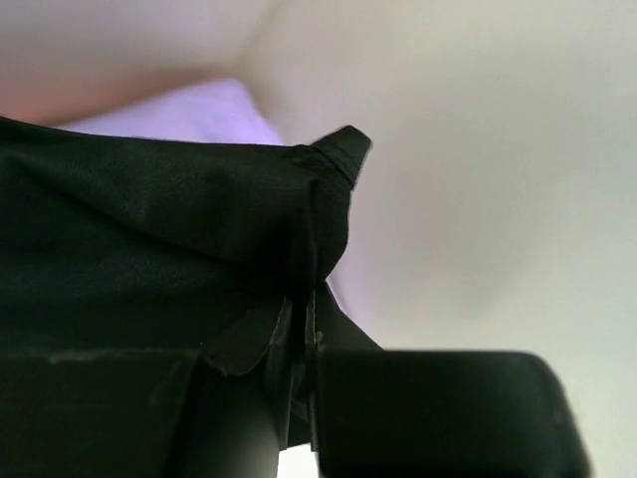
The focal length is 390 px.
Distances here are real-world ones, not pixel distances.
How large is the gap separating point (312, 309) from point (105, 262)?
9.8 centimetres

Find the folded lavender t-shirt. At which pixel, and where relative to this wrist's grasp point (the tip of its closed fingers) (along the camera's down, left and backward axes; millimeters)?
[189, 115], offset (-112, 89, -136)

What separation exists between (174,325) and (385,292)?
0.186m

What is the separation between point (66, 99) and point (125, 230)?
0.160 metres

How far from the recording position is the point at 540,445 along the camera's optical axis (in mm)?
30

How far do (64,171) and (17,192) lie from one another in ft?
0.076

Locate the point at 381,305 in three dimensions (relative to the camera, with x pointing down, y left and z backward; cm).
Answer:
(4.8, -5.0, -30.9)

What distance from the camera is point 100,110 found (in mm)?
280

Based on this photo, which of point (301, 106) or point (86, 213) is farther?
point (301, 106)

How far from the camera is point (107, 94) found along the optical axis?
0.271 meters

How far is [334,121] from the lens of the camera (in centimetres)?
28.0

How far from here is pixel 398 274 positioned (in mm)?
288

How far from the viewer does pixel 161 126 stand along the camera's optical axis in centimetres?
27.1

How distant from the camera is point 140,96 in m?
0.281

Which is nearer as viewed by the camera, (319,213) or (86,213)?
(319,213)

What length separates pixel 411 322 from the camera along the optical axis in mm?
296

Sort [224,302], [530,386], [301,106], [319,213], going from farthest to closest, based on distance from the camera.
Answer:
1. [301,106]
2. [224,302]
3. [319,213]
4. [530,386]

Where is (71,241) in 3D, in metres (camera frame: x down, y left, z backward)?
(-0.001, 0.103, -0.160)
